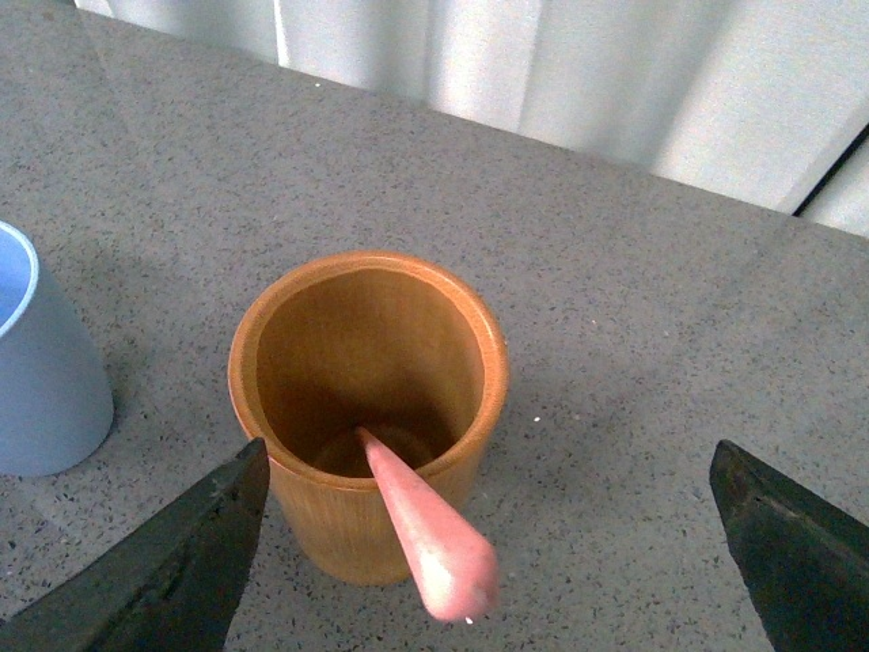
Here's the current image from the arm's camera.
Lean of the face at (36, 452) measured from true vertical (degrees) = 8
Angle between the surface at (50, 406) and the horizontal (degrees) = 83
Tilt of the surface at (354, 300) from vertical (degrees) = 4
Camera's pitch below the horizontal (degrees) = 53
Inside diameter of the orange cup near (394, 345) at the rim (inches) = 2.7
